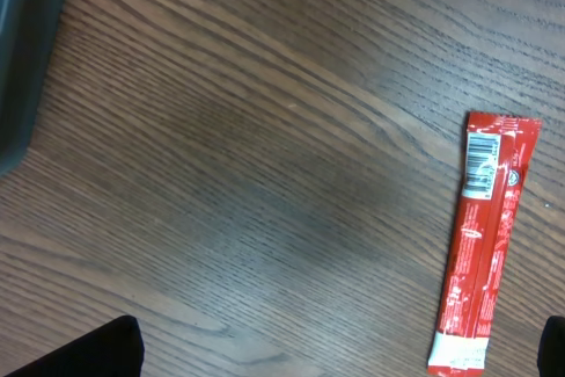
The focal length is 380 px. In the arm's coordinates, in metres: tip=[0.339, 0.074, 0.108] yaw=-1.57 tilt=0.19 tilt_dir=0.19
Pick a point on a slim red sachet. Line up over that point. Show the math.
Slim red sachet: at (501, 135)
Where the gripper would land: (341, 208)
Offset right in the image ~ 0.080 m
Offset up in the image ~ 0.042 m
Image right, in the arm's axes = (cos(yaw), sin(yaw)) = (cos(-1.57), sin(-1.57)) = (0.001, -1.000)
Image up, in the arm's axes = (-sin(yaw), cos(yaw)) = (1.000, 0.001)
Move = offset right * image right + offset up * image up = 0.080 * (0.001, -1.000) + 0.042 * (1.000, 0.001) = (0.042, -0.080) m
Target = tip + move = (0.339, 0.074) + (0.042, -0.080) = (0.381, -0.006) m
Distance to move = sqrt(0.042**2 + (-0.080)**2) = 0.090 m
Lined up to begin with (within 0.02 m)? 0.090 >= 0.02, so no
